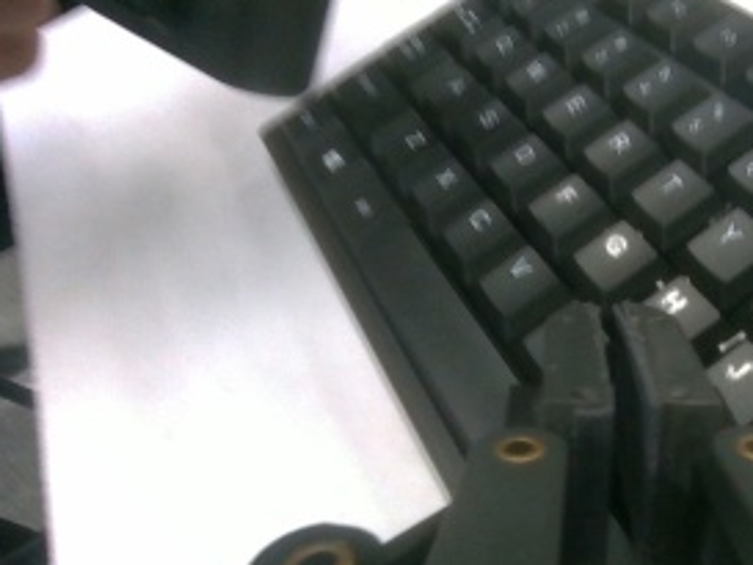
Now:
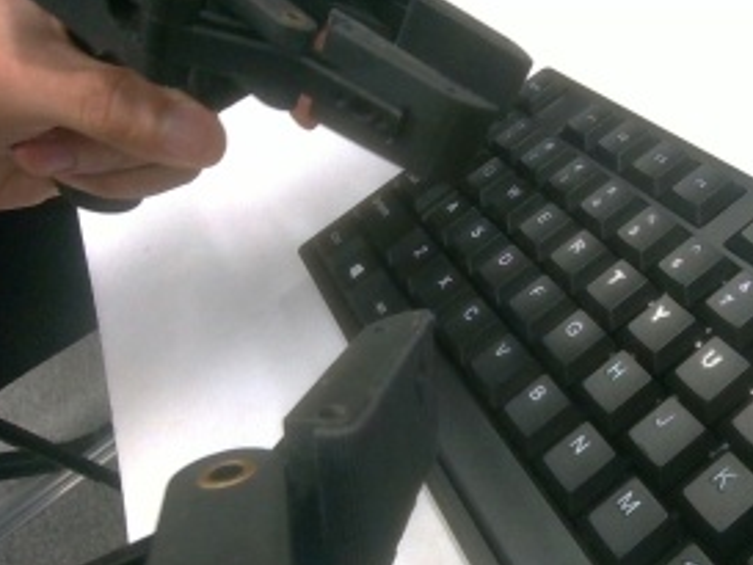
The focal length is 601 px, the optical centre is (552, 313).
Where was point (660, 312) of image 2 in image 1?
[730, 232]
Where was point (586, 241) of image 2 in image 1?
[630, 135]
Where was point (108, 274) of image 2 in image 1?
[28, 152]
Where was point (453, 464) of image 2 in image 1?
[455, 410]
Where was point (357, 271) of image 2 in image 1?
[332, 160]
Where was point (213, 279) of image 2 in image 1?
[156, 165]
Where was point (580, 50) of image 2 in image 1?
out of view
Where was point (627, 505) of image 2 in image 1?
hidden
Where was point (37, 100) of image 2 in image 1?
out of view
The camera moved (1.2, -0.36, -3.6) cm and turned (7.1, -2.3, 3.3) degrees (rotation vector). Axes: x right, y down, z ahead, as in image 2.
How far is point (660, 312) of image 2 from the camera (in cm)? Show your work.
In image 1: (730, 232)
Lens distortion: small
Corrected for the turn = (730, 232) rotated by (-7.1, 2.3, -3.3) degrees = (752, 296)
Disparity in x = 752 - 660 = 92 px
Pixels from centre = 752 - 552 = 200 px
Depth = (focal length * move right - pixels from centre * move ahead) / disparity = (601 * 1.2 - 200 * (-3.6)) / 92 = (721.2 - (-720)) / 92 = 1441.2 / 92 = 15.7 cm
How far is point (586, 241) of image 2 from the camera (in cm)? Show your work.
In image 1: (630, 135)
Lens distortion: small
Corrected for the turn = (630, 135) rotated by (-7.1, 2.3, -3.3) degrees = (644, 208)
Disparity in x = 644 - 586 = 58 px
Pixels from centre = 644 - 552 = 92 px
Depth = (focal length * move right - pixels from centre * move ahead) / disparity = (601 * 1.2 - 92 * (-3.6)) / 58 = (721.2 - (-331.2)) / 58 = 1052.4 / 58 = 18.1 cm
